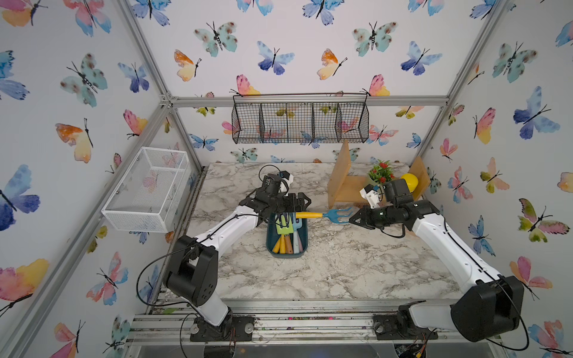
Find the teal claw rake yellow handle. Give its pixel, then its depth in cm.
(282, 239), 91.9 cm
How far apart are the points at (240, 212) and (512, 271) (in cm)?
83.7
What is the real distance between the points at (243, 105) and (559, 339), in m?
1.20
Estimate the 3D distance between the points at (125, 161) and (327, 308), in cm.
84.1
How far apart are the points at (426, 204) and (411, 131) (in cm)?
65.3
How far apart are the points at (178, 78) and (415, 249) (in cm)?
119.0
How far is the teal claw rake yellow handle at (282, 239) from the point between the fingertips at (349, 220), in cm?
28.9
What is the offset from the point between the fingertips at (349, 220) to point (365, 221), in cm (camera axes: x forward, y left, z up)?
-10.9, -2.1, 1.1
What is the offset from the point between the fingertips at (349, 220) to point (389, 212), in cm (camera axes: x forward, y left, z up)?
-13.7, -8.5, 4.2
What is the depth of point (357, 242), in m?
0.96
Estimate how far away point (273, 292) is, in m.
0.83
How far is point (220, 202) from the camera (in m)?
1.09
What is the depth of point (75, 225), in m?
0.56
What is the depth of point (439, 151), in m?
1.05
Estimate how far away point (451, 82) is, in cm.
91.2
